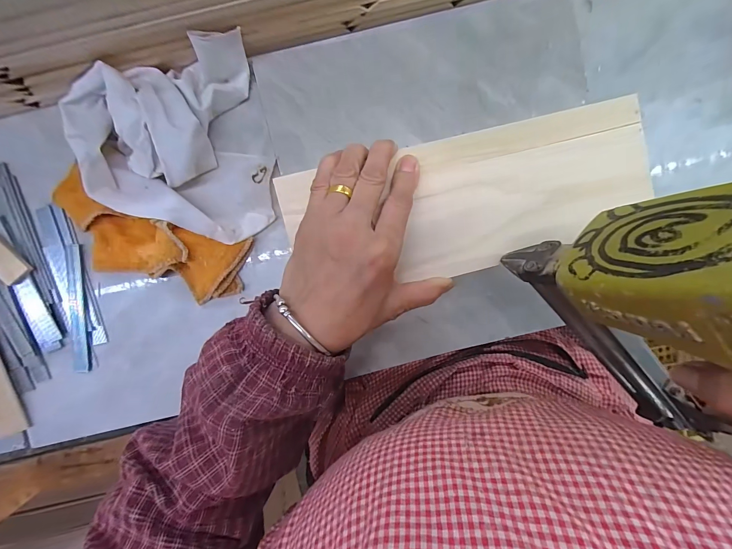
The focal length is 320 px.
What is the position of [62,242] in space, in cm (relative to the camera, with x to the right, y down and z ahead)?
(-27.1, -2.8, 29.0)

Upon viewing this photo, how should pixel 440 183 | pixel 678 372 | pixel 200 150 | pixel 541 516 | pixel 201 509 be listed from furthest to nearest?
pixel 200 150, pixel 440 183, pixel 201 509, pixel 678 372, pixel 541 516

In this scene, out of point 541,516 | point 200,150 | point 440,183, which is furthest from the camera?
point 200,150

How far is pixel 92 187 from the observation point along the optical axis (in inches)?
10.03

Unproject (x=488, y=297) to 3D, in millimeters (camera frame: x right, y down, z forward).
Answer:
(120, 22, 316)

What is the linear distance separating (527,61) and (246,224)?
300 millimetres

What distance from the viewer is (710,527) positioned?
113 mm

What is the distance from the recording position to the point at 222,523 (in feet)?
0.657

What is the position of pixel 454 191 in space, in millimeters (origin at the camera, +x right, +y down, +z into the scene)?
(66, -62, 243)

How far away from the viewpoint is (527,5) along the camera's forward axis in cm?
30.1

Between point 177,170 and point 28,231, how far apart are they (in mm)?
155

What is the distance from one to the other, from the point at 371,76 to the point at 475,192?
14.4 cm

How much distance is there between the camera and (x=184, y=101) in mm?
261

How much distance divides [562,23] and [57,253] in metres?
0.509

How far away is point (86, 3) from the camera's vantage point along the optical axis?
20.1cm

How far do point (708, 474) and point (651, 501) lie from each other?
1.27 inches

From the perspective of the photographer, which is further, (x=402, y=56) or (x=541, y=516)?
(x=402, y=56)

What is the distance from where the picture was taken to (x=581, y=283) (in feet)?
0.511

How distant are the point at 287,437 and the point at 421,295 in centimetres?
13.6

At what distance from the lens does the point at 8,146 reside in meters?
0.290

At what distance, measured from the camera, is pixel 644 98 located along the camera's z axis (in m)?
0.321

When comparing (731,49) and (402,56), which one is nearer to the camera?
(402,56)

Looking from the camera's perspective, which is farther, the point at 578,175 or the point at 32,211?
the point at 32,211
